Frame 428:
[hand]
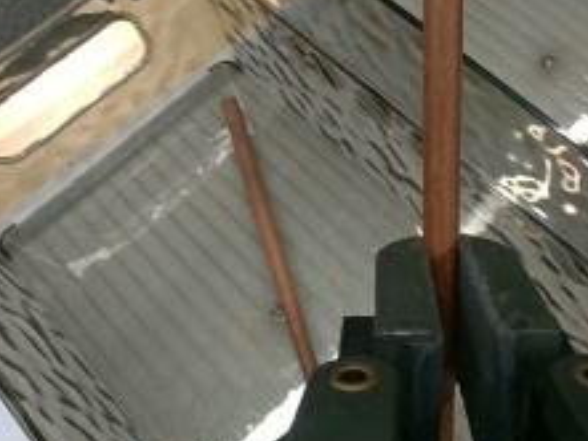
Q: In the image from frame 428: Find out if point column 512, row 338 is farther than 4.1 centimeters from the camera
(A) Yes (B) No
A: A
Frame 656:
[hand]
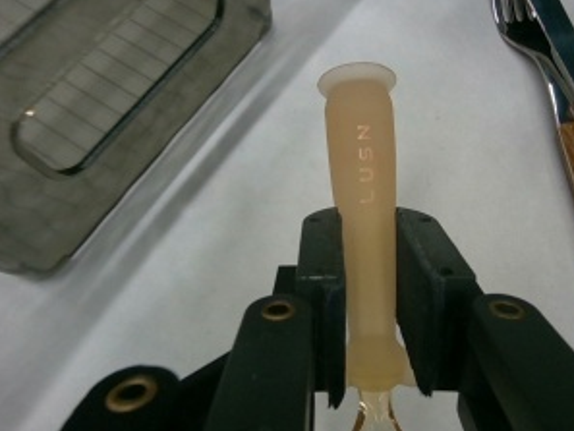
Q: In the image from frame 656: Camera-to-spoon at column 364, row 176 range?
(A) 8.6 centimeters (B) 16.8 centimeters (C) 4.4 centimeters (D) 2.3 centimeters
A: A
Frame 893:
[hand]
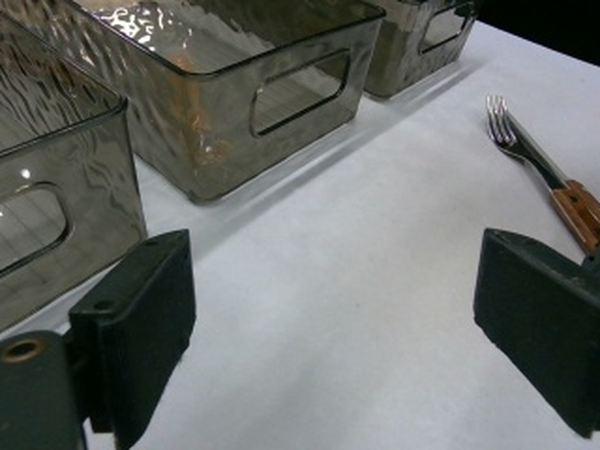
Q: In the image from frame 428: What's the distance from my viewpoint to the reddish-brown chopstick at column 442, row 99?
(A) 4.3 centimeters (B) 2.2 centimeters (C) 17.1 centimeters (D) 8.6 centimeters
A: D
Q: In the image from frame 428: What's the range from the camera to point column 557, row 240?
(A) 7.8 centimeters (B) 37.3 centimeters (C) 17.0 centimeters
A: C
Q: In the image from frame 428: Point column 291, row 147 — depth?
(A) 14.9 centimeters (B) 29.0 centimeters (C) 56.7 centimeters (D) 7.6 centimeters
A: B
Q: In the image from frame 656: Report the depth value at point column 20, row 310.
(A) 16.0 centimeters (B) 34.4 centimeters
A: A
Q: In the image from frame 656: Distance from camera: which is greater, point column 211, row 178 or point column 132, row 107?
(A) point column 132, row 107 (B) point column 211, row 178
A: B
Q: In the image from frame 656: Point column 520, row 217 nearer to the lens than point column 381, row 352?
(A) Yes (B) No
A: B
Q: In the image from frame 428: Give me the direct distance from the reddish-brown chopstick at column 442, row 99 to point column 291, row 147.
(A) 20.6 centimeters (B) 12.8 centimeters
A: A
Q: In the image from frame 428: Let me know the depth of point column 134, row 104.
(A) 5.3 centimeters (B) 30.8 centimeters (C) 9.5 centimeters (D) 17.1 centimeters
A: B
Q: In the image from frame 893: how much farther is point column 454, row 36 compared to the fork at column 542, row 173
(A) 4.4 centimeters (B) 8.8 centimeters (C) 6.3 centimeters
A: B
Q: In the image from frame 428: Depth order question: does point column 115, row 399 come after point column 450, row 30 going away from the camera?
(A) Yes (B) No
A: A
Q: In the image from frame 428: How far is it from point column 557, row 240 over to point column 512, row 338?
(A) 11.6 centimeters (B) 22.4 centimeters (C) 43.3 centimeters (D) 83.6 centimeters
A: A
